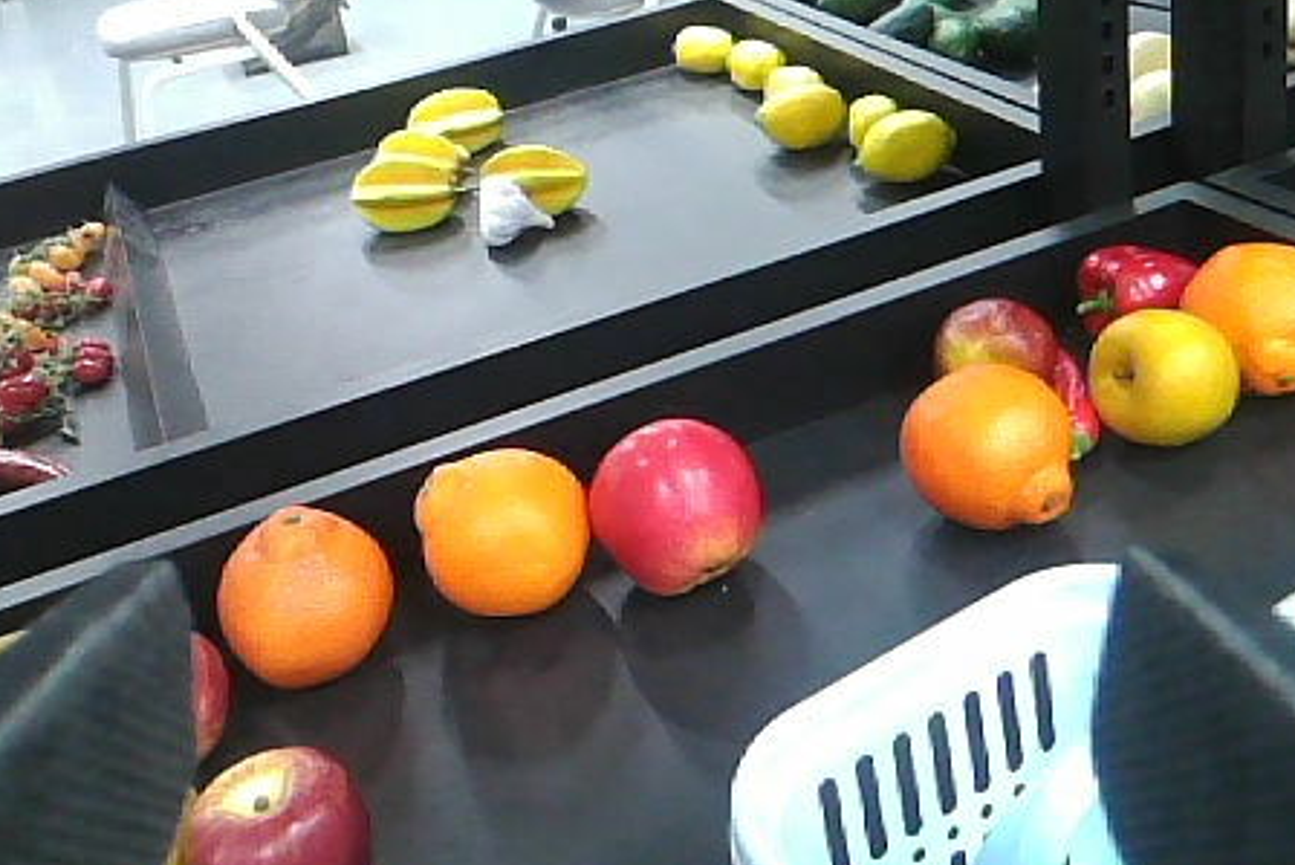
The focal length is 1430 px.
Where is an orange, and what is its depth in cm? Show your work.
Location: (310, 585)
Endpoints: (245, 538), (362, 654)
Apparent size = √((362 − 245)² + (654 − 538)²) = 165 px
Physical size ≈ 8.7 cm
Depth = focal length × physical size ÷ apparent size = 1430 × 8.7 ÷ 165 = 75.4 cm
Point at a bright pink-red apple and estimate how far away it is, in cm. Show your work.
Location: (674, 496)
Endpoints: (602, 540), (752, 465)
Apparent size = √((752 − 602)² + (540 − 465)²) = 168 px
Physical size ≈ 9.0 cm
Depth = focal length × physical size ÷ apparent size = 1430 × 9.0 ÷ 168 = 76.6 cm
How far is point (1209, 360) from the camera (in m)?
0.814
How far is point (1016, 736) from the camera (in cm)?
53.9
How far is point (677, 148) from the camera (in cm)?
142.4
